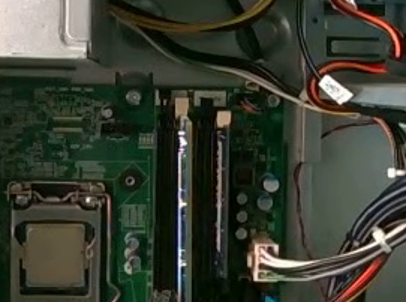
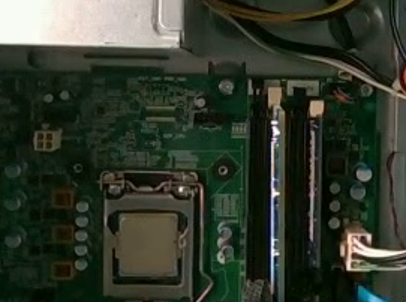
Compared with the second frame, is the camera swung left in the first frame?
no

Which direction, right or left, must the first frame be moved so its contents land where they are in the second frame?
right

